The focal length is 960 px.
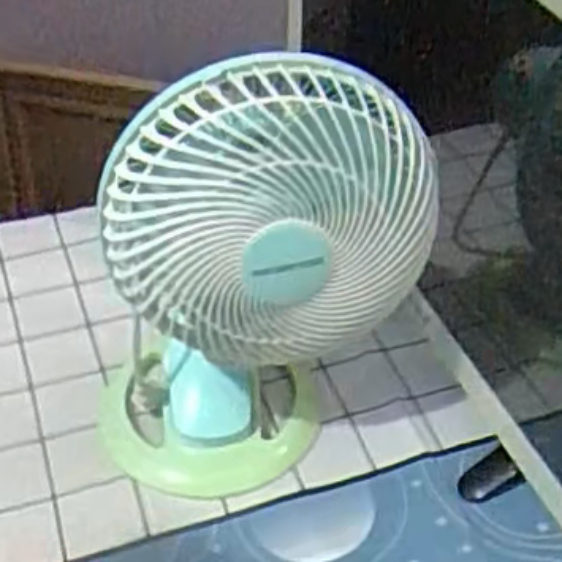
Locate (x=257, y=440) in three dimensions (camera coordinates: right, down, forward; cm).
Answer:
(-1.8, 12.6, 75.7)

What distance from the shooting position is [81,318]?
34.93 inches

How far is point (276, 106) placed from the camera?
0.54 meters

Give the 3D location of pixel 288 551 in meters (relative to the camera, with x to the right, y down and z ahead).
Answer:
(0.006, 0.194, 0.690)

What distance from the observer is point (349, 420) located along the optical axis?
2.552 ft

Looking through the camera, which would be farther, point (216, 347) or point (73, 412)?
point (73, 412)

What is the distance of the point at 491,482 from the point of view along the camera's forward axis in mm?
719

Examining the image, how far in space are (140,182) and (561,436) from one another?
403 mm

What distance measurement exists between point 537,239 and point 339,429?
9.11 inches

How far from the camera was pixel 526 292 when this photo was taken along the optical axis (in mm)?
829

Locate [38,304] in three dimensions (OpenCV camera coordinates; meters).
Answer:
(-0.227, 0.022, 0.909)

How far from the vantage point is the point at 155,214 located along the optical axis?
571 millimetres

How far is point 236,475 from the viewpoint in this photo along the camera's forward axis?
0.75 metres

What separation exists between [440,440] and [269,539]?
162 mm

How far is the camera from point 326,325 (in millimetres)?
617

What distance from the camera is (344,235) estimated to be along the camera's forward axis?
576 millimetres

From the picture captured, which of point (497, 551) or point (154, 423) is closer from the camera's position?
point (497, 551)

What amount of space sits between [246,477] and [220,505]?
3.1 centimetres

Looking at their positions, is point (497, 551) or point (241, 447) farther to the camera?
point (241, 447)

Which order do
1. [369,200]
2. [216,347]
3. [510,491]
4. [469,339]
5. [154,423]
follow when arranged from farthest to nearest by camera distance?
1. [469,339]
2. [154,423]
3. [510,491]
4. [216,347]
5. [369,200]

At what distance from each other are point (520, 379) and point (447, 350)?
3.78 inches

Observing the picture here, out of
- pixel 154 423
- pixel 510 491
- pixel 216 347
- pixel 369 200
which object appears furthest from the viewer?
pixel 154 423

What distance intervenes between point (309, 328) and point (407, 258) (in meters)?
0.08
